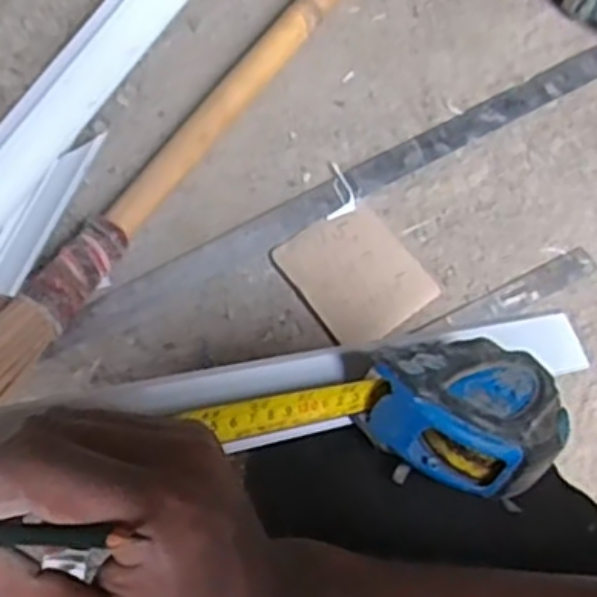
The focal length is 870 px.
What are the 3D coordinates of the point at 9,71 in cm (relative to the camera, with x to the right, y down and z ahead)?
(-26.0, -20.4, 76.6)

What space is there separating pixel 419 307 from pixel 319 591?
0.490m

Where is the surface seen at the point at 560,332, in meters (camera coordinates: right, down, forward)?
(0.163, 0.022, 0.565)

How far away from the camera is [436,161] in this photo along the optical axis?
84.0 cm

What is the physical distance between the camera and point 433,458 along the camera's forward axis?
422mm

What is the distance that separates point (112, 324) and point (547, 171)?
43.0 cm

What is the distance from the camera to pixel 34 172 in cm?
78.2

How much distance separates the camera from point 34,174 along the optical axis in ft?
2.566

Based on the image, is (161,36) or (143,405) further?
(161,36)

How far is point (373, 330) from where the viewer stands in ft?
2.568

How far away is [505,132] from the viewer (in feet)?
2.812

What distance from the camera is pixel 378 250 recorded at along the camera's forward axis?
31.75 inches

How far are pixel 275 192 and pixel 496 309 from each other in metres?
0.228

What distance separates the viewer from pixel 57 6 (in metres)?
0.789

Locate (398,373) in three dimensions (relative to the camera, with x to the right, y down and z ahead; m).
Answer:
(0.045, 0.035, 0.409)

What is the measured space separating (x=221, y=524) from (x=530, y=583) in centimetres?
14.2

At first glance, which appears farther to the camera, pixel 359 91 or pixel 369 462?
pixel 359 91

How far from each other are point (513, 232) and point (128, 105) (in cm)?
38.3

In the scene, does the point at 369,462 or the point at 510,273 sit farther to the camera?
the point at 510,273

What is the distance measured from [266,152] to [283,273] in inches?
4.95

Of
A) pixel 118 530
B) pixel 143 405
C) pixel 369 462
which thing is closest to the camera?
pixel 118 530

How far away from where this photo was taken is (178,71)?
849mm

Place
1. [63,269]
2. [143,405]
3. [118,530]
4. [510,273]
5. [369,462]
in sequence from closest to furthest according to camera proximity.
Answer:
[118,530] < [143,405] < [369,462] < [63,269] < [510,273]
